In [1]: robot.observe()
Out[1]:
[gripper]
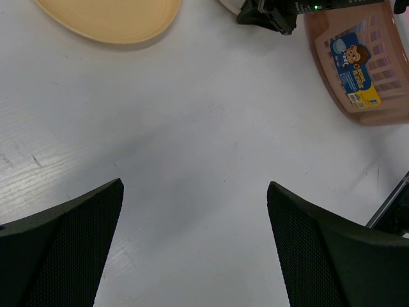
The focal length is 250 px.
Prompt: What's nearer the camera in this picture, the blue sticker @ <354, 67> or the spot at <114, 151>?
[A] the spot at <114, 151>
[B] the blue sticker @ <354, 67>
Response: A

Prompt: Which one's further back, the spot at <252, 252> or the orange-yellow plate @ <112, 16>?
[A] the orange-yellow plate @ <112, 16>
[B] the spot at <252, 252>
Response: B

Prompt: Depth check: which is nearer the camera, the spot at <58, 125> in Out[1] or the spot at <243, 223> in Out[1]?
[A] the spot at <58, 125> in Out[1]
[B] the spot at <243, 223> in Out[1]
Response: A

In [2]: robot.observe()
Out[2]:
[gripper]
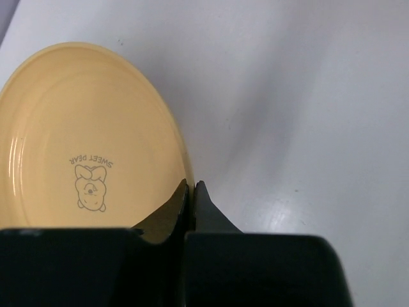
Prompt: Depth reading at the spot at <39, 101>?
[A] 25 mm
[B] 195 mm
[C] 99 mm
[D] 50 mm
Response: B

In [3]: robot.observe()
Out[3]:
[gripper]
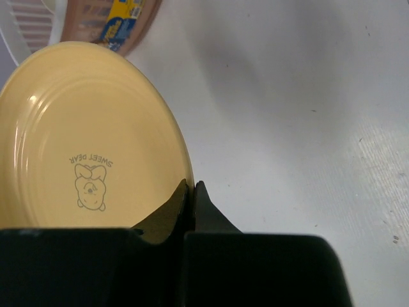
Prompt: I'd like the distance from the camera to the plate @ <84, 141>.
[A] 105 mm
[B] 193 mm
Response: B

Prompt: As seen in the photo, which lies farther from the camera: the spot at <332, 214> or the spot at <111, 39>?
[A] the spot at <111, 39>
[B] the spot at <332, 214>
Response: A

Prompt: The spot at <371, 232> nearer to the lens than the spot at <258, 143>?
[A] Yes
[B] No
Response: A

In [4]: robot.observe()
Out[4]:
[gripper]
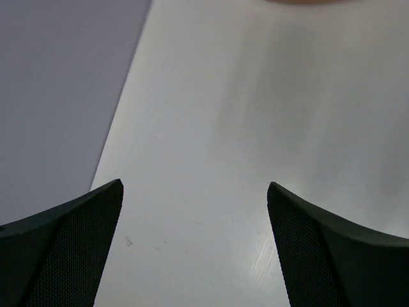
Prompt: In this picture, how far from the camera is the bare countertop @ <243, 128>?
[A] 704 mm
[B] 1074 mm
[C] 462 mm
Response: C

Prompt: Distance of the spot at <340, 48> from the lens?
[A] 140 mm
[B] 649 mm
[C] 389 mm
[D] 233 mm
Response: C

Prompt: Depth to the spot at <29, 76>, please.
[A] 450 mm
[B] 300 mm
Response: A

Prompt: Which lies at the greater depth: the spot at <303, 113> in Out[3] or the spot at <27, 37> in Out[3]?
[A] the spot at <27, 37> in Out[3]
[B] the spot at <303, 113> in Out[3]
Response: A

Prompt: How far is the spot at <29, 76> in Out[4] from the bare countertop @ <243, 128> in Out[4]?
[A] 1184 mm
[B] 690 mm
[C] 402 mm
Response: C

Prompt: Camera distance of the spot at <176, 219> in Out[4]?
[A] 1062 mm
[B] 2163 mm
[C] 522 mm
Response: C

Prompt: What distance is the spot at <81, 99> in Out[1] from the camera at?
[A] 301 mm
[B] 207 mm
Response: A

